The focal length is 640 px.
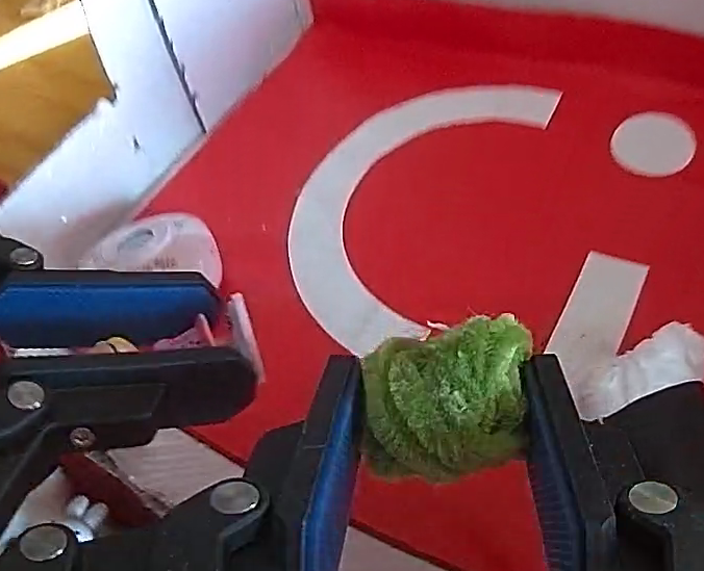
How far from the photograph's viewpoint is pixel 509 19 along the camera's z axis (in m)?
0.23

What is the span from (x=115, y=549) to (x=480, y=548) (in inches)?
3.98

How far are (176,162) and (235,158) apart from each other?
0.085ft

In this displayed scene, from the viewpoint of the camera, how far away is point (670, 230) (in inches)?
7.53

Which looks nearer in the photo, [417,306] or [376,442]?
[376,442]

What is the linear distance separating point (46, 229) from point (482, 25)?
0.599ft

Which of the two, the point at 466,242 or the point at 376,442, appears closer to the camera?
the point at 376,442

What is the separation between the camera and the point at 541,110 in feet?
0.77

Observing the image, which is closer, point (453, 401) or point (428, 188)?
point (453, 401)

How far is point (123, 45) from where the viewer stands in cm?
21.3

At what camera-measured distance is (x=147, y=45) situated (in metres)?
0.22

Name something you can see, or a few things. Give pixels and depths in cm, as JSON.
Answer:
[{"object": "green fuzzy plush", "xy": [449, 396], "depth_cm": 10.1}]

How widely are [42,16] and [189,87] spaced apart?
0.911ft

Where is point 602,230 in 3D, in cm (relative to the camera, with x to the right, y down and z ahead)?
(8.2, -1.7, 19.9)

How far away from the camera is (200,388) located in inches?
5.23

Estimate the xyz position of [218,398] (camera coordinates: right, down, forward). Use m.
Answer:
(-0.029, 0.025, 0.136)

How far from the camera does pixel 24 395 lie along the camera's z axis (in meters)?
0.11

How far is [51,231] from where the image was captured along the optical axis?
212 millimetres
